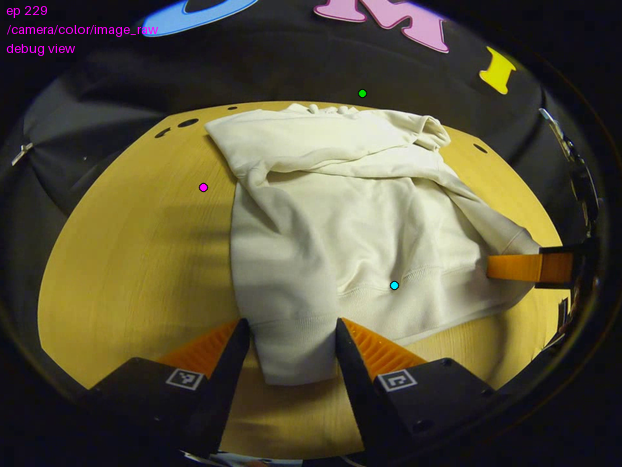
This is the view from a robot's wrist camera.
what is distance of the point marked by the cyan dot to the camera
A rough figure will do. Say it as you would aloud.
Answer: one hundred fifty-seven millimetres
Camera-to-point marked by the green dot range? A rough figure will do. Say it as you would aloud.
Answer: four hundred twenty-three millimetres
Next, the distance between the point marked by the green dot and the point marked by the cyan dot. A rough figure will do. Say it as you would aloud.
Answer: five hundred forty-eight millimetres
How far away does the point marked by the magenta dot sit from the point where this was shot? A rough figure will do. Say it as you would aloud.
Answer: two hundred twenty-one millimetres
